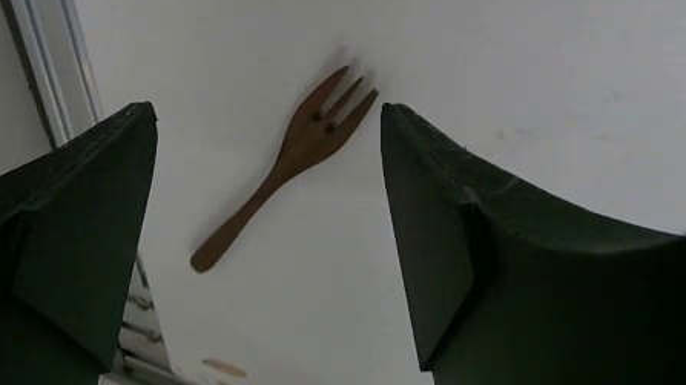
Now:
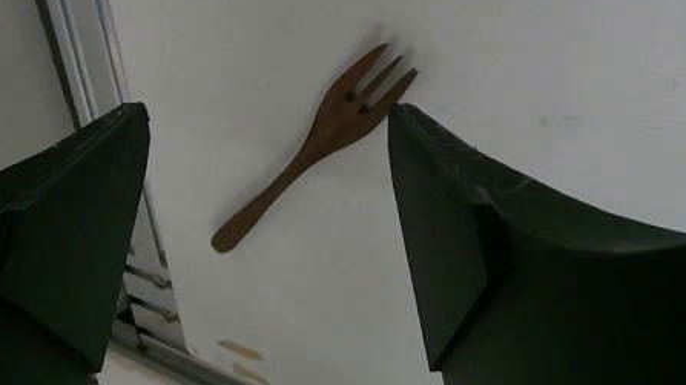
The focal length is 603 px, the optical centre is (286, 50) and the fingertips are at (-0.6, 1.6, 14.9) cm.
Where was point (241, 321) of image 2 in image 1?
[224, 338]
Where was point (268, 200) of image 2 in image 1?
[243, 219]
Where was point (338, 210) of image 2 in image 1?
[311, 227]
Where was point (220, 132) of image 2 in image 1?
[194, 154]
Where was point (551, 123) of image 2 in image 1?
[507, 136]
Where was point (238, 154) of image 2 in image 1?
[214, 172]
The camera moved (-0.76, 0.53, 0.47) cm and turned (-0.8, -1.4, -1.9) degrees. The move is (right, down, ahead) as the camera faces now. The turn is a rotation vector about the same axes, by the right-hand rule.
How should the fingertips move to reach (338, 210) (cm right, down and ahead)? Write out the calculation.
Same point in image 1: (311, 227)
Lens distortion: small
Without the rotation = (311, 227) rotated by (0.8, 1.4, 1.9) degrees = (320, 219)
Disparity in x = 320 - 338 = -18 px
Pixels from centre = 320 - 286 = 34 px
Depth = (focal length × move right - pixels from centre × move ahead) / disparity = (603 × (-0.76) - 34 × 0.47) / (-18) = (-458.28 - 15.98) / (-18) = -474.26 / (-18) = 26.3 cm
Right of the camera = (x - centre x) × depth / focal length = (338 - 286) × 26.3 / 603 = 2.3 cm
Down from the camera = (y - centre y) × depth / focal length = (210 - 50) × 26.3 / 603 = 7.0 cm
Offset = (right, down, depth) - fingertips = (2.3, 7.0, 26.3) - (-0.6, 1.6, 14.9) = (2.9, 5.4, 11.4) cm
Would the fingertips close on that exact spot? no
